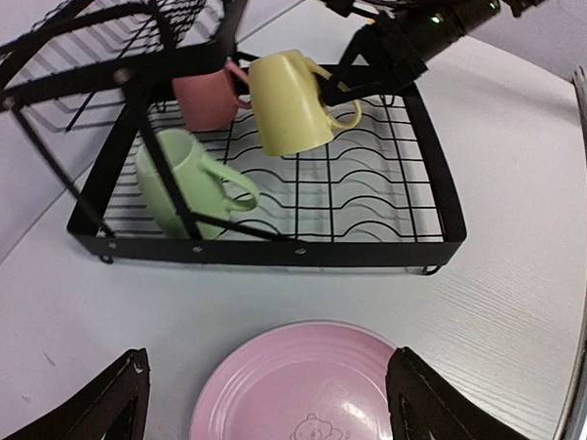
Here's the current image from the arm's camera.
> Relative to the light green mug at column 197, row 188, is steering to the left a move toward or away from it?
Toward.
> Which way would a fan aimed from the light green mug at column 197, row 188 at the yellow mug at column 293, row 103 push the air, left or right as seen by the camera?
Right.
> In a NumPy image array indexed as img[row, col] with row 0 at the top, is the row index of the pink mug at column 208, row 96 larger than that of the light green mug at column 197, row 188?
No.
